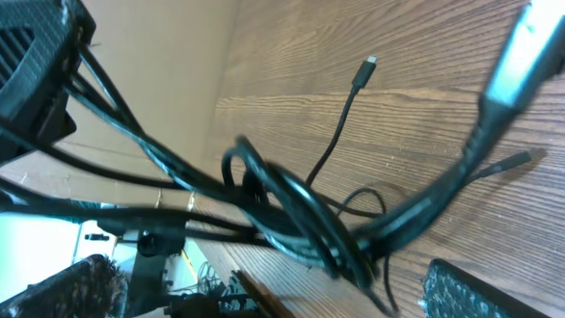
(1) 700 centimetres — is point [11, 257] closer than that to the camera?
Solution: Yep
(2) quick q: point [223, 11] under 200 centimetres from the cam?
Solution: Yep
(3) distance from camera to point [209, 131]? Roughly is fine. Use a full sentence.
Solution: In camera coordinates, point [209, 131] has a depth of 98 centimetres.
(4) Can you tell how far point [86, 127] is from the camera? Roughly is fine. Use a full sentence.
Solution: In camera coordinates, point [86, 127] has a depth of 81 centimetres.
(5) 80 centimetres: is point [348, 54] farther than that from the camera?
Solution: Nope
(6) Point [331, 23] and point [552, 296]: which is further from the camera? Use a full sentence.
Solution: Comparing point [552, 296] and point [331, 23], the more distant object is point [331, 23].
